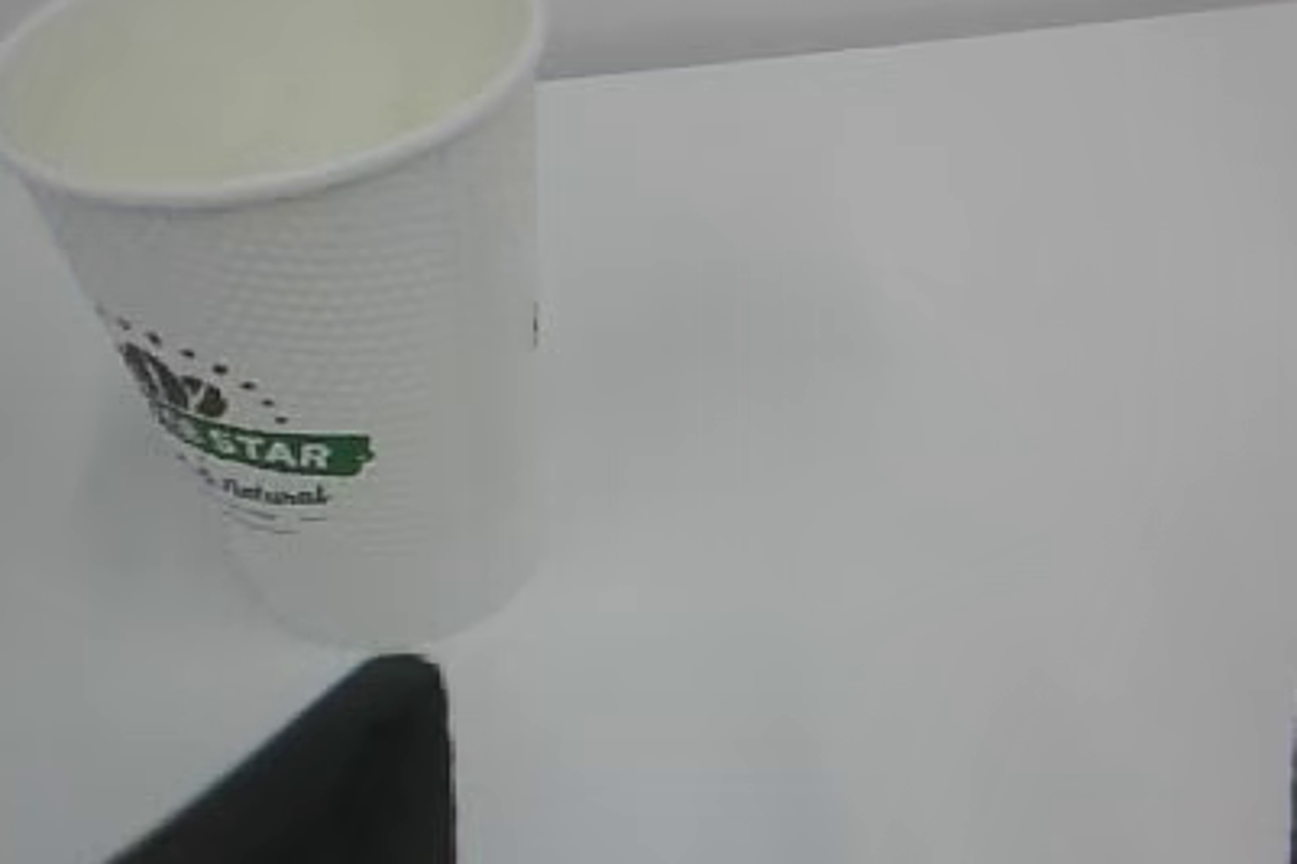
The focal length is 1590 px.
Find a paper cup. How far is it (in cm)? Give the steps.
Pixel: (299, 276)
Opposite edges: (78, 281), (537, 291)
Span in pixels = sqrt((537 - 78)^2 + (291 - 281)^2) = 459 px
Physical span: about 7.3 cm
Depth = focal length * physical span / span in pixels = 1590 * 7.3 / 459 = 25.3 cm
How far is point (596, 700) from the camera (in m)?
0.29
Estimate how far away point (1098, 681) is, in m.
0.30
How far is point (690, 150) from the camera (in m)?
0.45
